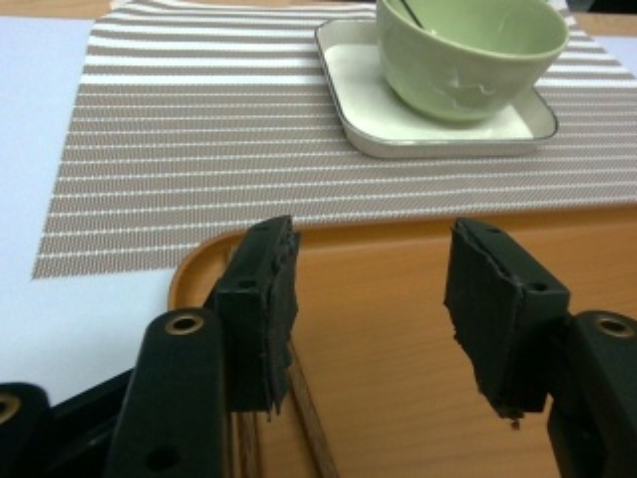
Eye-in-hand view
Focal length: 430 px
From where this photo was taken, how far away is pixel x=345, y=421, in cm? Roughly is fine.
About 16 centimetres.

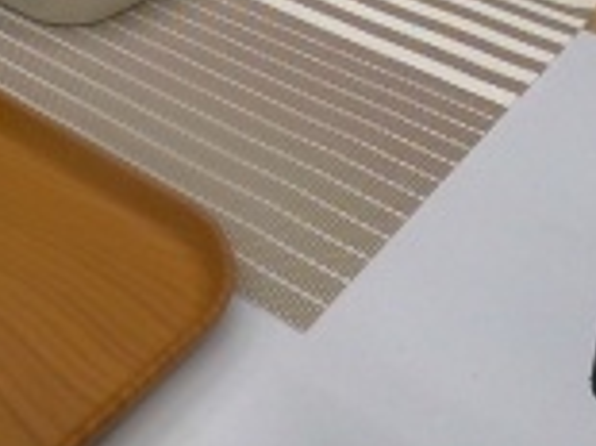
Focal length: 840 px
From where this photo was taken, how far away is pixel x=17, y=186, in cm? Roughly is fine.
About 25 centimetres.

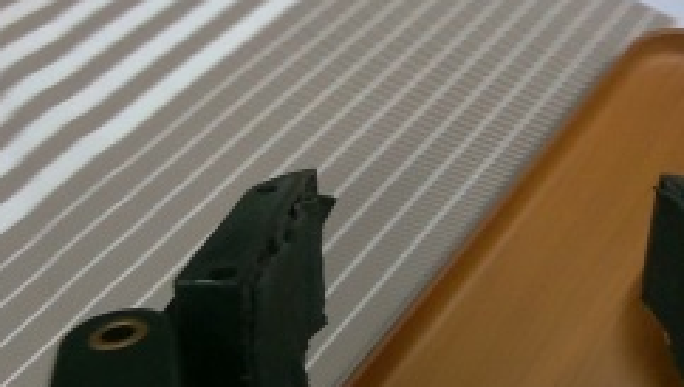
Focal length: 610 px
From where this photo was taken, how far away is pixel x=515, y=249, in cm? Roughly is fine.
About 23 centimetres.

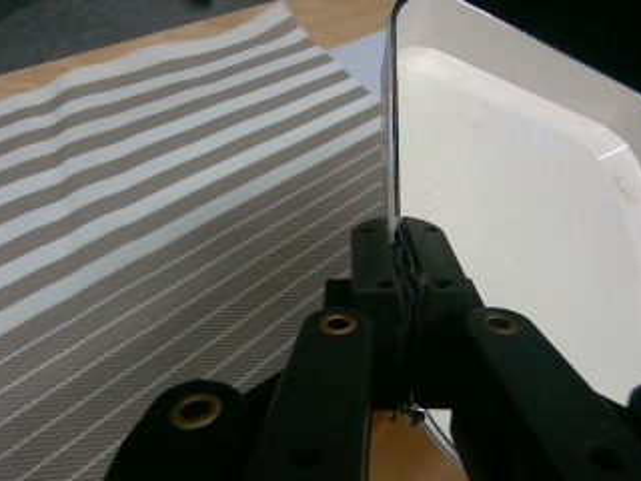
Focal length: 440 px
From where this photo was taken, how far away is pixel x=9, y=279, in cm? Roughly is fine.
About 23 centimetres.

